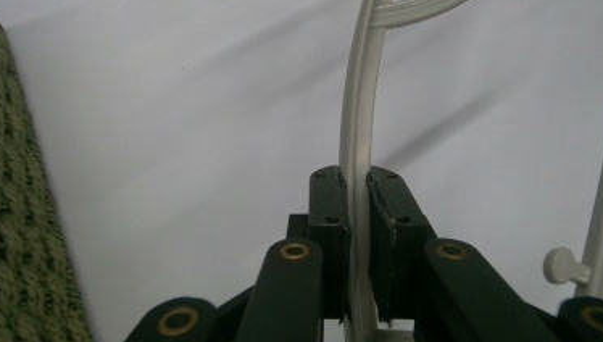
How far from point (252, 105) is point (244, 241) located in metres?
0.078

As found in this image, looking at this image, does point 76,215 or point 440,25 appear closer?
point 76,215

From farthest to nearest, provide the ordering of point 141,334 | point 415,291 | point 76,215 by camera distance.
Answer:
1. point 76,215
2. point 415,291
3. point 141,334

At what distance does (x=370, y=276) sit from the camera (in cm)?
8.7

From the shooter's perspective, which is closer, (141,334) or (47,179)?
(141,334)

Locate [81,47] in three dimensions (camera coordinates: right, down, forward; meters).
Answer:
(-0.141, -0.079, 0.232)

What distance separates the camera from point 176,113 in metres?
0.203

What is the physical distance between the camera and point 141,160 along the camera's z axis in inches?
7.55

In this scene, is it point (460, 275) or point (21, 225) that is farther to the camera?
point (21, 225)

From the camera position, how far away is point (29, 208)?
162 mm

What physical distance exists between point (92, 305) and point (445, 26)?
24.3 cm

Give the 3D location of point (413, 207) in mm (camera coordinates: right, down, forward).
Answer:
(26, 9, 81)

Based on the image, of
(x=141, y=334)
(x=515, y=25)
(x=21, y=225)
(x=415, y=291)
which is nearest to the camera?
(x=141, y=334)

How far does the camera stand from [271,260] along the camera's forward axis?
0.070 metres

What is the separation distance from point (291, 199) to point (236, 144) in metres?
0.044

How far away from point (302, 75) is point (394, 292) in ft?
0.511

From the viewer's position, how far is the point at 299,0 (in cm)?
23.2

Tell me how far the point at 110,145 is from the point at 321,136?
11.7 centimetres

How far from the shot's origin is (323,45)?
21.4 cm

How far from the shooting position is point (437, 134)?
0.595 feet

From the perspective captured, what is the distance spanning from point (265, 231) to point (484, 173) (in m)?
0.112

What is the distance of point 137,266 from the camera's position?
0.548ft

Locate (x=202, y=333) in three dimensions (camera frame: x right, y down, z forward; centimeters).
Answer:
(-1.5, 2.5, 5.5)
